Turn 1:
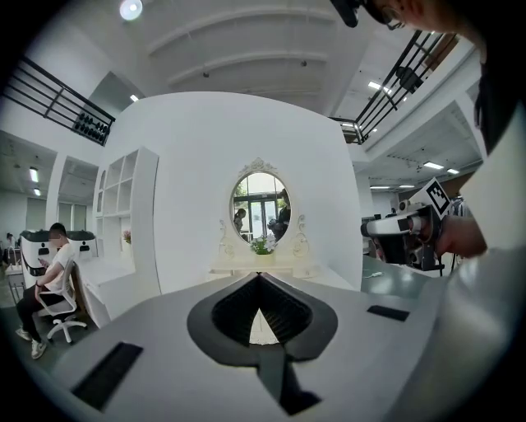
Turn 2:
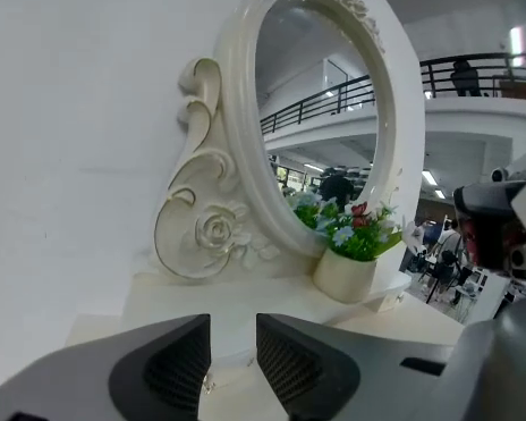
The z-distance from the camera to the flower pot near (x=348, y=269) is 280 millimeters.
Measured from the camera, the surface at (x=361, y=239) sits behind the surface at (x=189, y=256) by 57 millimeters.
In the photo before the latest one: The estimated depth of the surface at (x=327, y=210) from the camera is 889 millimeters.
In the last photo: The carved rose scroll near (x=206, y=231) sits 226 millimeters from the camera.
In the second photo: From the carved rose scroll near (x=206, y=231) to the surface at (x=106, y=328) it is 244 millimeters.
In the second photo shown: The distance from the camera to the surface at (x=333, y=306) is 257 millimeters.
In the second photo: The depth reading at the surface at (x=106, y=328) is 169 millimeters.
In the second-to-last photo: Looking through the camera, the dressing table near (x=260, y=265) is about 758 millimeters away.
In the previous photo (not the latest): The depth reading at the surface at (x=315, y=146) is 952 millimeters.
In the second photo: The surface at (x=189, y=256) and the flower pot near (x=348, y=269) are 265 millimeters apart.
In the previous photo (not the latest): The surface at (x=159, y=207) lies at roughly 1009 millimeters from the camera.
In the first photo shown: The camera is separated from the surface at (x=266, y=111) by 1010 millimeters.
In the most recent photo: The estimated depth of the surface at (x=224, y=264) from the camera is 252 millimeters.
